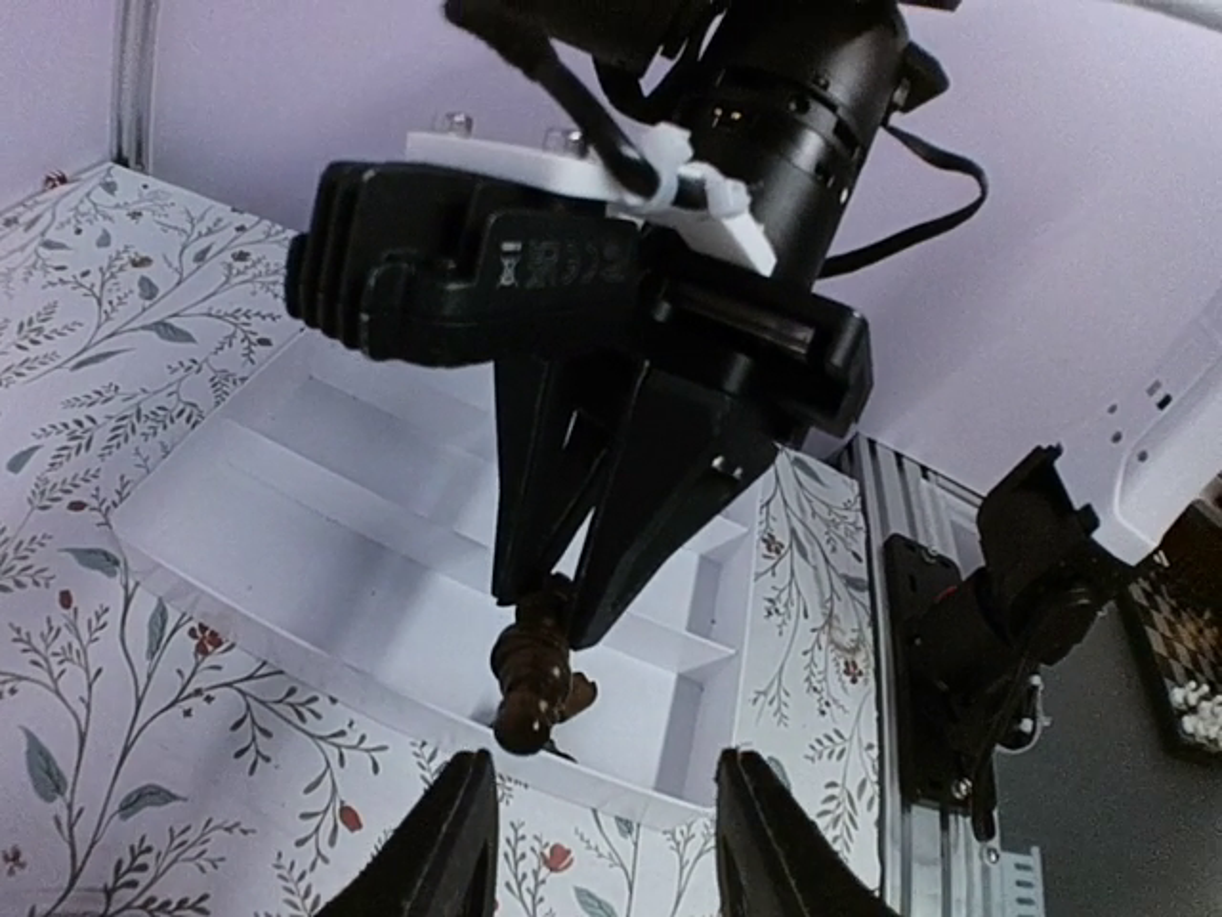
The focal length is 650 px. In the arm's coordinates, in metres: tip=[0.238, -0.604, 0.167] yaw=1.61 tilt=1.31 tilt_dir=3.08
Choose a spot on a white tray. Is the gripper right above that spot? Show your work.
White tray: at (319, 524)
Spot straight below the gripper: (452, 900)
Gap right in the image ≈ -0.086 m
Gap up in the image ≈ 0.151 m
Image right, in the arm's axes = (cos(yaw), sin(yaw)) = (cos(1.61), sin(1.61)) = (-0.039, 0.999)
Image up, in the arm's axes = (-sin(yaw), cos(yaw)) = (-0.999, -0.039)
Move = gap right × image right + gap up × image up = -0.086 × (-0.039, 0.999) + 0.151 × (-0.999, -0.039) = (-0.147, -0.092) m
Target = tip + move = (0.238, -0.604) + (-0.147, -0.092) = (0.091, -0.696) m
Distance to move = √((-0.147)² + (-0.092)²) = 0.173 m
Lined up (within 0.02 m)? 0.173 ≥ 0.02, so no
